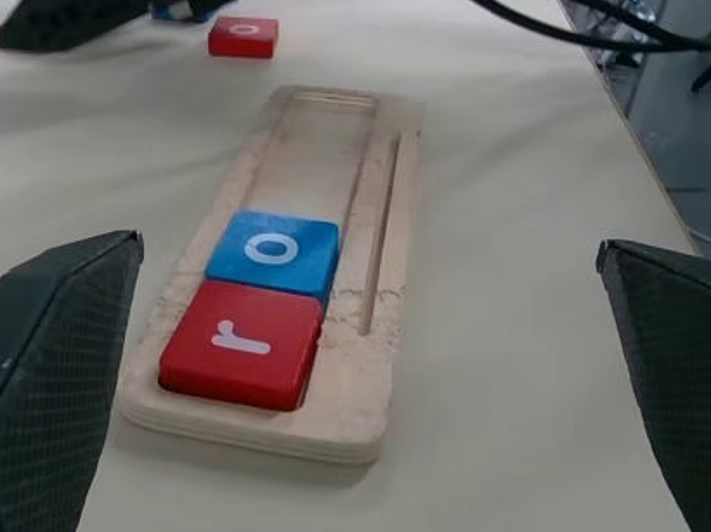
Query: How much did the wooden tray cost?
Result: Can't tell from the photo.
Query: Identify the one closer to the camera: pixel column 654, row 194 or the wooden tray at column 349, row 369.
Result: Closer: the wooden tray at column 349, row 369
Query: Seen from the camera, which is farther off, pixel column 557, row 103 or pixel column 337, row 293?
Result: Farther: pixel column 557, row 103
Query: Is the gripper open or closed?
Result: The gripper is open, with its two dark fingers wide apart.
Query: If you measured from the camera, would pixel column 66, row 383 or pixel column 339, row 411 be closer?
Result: Pixel column 66, row 383 is the nearer one.
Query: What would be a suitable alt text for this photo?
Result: A robot gripper's view of a wooden tray holding lettered tiles on a pale table.
